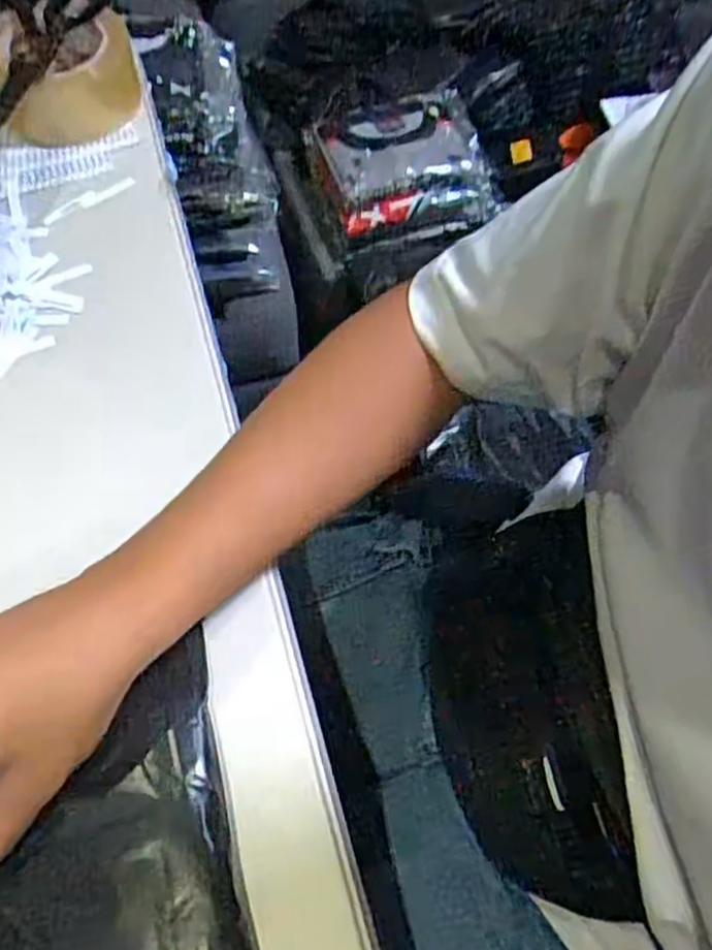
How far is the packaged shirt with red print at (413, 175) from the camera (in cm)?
112.6
